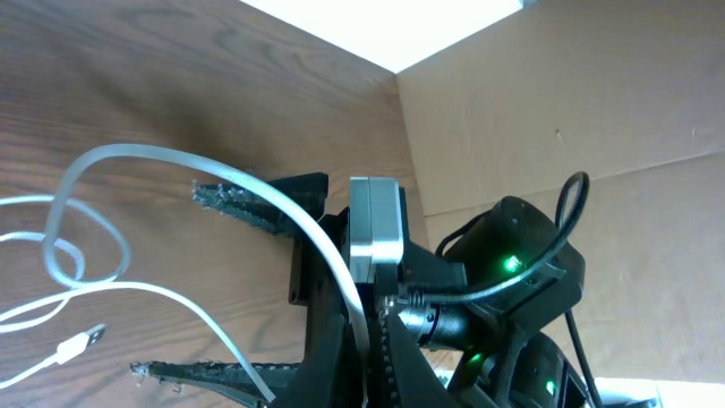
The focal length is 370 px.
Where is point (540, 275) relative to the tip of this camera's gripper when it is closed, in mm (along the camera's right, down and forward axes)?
(103, 8, 118)

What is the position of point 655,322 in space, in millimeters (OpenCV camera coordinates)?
(554, 226, 695)

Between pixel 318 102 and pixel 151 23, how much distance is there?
31.8 cm

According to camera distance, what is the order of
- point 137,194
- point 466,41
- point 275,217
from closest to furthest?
point 275,217 < point 137,194 < point 466,41

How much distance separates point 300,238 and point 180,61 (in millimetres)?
397

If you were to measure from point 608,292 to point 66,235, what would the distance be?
2.929 feet

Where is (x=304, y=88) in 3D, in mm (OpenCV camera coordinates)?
(-118, -223, 713)

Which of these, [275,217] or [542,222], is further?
[275,217]

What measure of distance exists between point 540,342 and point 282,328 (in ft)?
1.31

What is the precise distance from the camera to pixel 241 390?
0.19 metres

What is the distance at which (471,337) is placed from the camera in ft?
0.82

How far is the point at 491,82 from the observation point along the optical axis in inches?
34.05

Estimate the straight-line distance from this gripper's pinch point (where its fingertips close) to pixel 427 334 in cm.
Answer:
16.1

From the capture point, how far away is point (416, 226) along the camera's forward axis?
94.3 cm

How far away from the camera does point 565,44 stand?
2.521ft

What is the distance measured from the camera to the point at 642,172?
27.57 inches

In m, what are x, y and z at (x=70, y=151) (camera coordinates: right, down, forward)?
(-0.317, -0.057, 0.392)

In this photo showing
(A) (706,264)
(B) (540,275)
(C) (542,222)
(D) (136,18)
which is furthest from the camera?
(A) (706,264)

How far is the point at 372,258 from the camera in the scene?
0.520 ft

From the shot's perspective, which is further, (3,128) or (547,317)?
(3,128)

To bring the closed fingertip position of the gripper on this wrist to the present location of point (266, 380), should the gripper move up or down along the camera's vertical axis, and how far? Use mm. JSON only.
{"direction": "down", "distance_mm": 51}

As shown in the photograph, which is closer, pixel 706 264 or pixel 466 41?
pixel 706 264

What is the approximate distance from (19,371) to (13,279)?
0.08 meters

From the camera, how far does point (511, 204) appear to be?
23.3cm

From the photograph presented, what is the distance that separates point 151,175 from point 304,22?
1.467 ft

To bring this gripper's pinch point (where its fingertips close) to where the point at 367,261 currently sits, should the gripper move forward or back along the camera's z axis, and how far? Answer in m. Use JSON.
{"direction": "forward", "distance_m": 0.064}

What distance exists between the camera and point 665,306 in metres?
0.69
